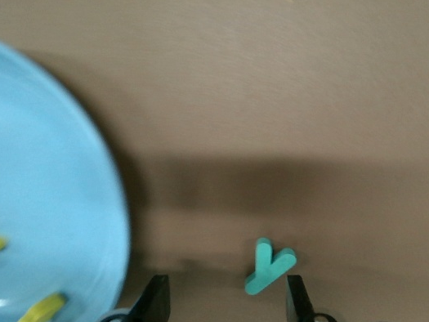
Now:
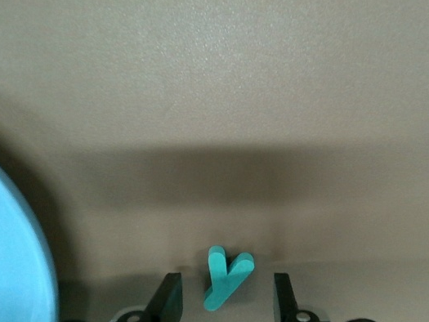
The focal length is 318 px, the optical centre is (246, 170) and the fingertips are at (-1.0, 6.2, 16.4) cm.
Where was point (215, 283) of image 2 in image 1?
[258, 270]
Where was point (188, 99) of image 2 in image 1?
[260, 105]
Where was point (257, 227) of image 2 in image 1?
[301, 227]
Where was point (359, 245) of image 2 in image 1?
[389, 258]
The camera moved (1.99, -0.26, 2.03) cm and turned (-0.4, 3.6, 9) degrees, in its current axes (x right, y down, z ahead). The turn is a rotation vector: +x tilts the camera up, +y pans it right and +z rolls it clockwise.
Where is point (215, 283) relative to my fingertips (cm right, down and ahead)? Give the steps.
In image 1: (258, 270)
Lens distortion: small
Corrected for the turn = (258, 270) rotated by (0.4, -3.6, -9) degrees = (253, 266)
Parallax in x = 253 − 215 = 38 px
Pixels from centre = 253 − 246 = 7 px
Depth = (focal length × move right − pixels from centre × move ahead) / parallax = (318 × 1.99 − 7 × 2.03) / 38 = (632.82 − 14.21) / 38 = 618.61 / 38 = 16.3 cm
Right of the camera = (x − centre x) × depth / focal length = (215 − 246) × 16.3 / 318 = -1.6 cm
Down from the camera = (y − centre y) × depth / focal length = (283 − 170) × 16.3 / 318 = 5.8 cm
From the fingertips = (right, down, depth) − fingertips = (-1.6, 5.8, 16.3) − (-1.0, 6.2, 16.4) = (-0.6, -0.4, -0.1) cm
Would closing now pinch that exact spot? yes
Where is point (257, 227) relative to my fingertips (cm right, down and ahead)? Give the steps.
In image 1: (301, 227)
Lens distortion: small
Corrected for the turn = (301, 227) rotated by (0.4, -3.6, -9) degrees = (289, 217)
Parallax in x = 289 − 257 = 32 px
Pixels from centre = 289 − 246 = 43 px
Depth = (focal length × move right − pixels from centre × move ahead) / parallax = (318 × 1.99 − 43 × 2.03) / 32 = (632.82 − 87.29) / 32 = 545.53 / 32 = 17.0 cm
Right of the camera = (x − centre x) × depth / focal length = (257 − 246) × 17.0 / 318 = 0.6 cm
Down from the camera = (y − centre y) × depth / focal length = (227 − 170) × 17.0 / 318 = 3.0 cm
From the fingertips = (right, down, depth) − fingertips = (0.6, 3.0, 17.0) − (-1.0, 6.2, 16.4) = (1.6, -3.2, 0.6) cm
Would closing now pinch that exact spot? no
